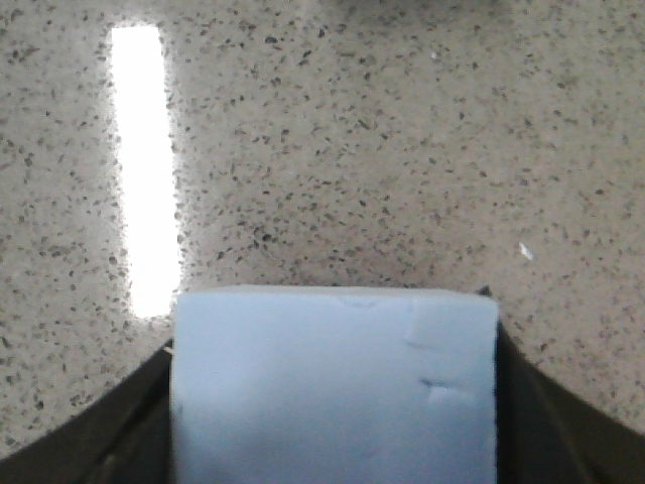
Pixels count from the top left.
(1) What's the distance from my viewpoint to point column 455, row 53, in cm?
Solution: 18 centimeters
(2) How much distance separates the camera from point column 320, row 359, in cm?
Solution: 9 centimeters
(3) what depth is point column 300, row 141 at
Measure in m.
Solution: 0.17 meters
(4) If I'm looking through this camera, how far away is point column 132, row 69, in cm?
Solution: 17 centimeters
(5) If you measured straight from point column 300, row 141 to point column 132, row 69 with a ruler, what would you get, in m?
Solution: 0.06 meters
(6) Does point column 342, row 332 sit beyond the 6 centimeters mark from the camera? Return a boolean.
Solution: true
